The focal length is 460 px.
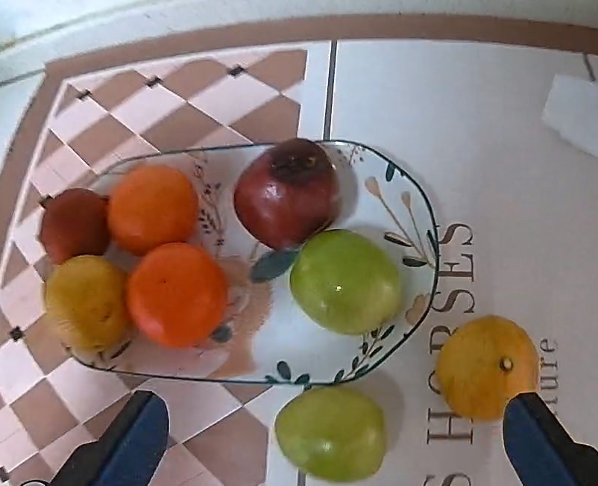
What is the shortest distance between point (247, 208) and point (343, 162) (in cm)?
8.0

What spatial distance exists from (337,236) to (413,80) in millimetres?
174

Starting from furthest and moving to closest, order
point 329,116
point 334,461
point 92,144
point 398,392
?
point 92,144 → point 329,116 → point 398,392 → point 334,461

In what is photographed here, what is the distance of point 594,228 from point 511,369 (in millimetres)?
144

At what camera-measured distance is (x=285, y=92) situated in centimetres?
36.2

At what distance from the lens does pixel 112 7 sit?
394 millimetres

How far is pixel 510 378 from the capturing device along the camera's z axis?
0.657 feet

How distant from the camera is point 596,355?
9.54 inches

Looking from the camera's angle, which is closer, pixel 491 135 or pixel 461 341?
pixel 461 341

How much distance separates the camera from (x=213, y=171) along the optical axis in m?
0.322

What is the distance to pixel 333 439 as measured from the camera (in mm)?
214

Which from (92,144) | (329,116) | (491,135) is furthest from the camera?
(92,144)

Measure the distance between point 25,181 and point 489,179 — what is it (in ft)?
1.343

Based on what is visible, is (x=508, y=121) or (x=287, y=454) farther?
(x=508, y=121)

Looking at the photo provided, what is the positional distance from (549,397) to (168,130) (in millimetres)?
351

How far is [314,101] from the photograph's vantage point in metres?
0.353

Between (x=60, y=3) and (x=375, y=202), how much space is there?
0.380 metres

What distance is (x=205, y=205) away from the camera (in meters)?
0.325

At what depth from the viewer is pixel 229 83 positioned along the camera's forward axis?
0.378 meters

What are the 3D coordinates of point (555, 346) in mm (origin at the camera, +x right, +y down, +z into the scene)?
(161, 63, 251)

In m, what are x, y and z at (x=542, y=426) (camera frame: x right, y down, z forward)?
(0.053, 0.040, 0.085)

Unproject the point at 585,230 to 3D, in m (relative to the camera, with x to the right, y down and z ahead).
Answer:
(0.197, -0.011, 0.273)

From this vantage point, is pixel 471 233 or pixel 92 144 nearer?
pixel 471 233
